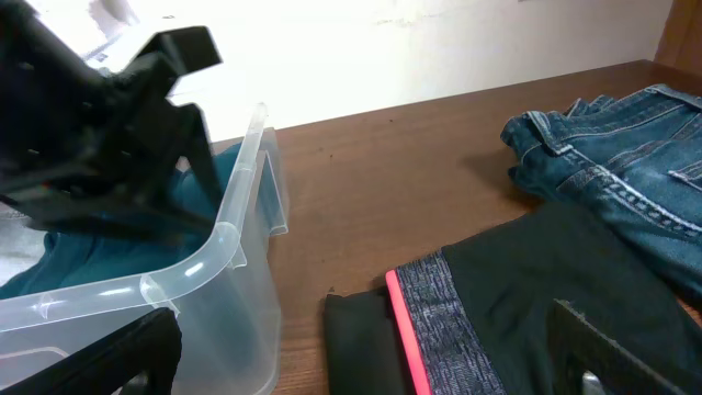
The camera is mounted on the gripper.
In camera directions, the jeans at [610, 154] must be moved to the black garment at [366, 360] by 20.8 cm to the left, 14.3 cm down and 6.3 cm back.
the on-screen vertical direction for getting the container at [215, 286] to the jeans at [610, 154] is up
Which way the container at [215, 286] moves to reach the jeans at [610, 154], left or right in the image: right.
the depth move for the jeans at [610, 154] to reach the container at [215, 286], relative to the camera, is closer
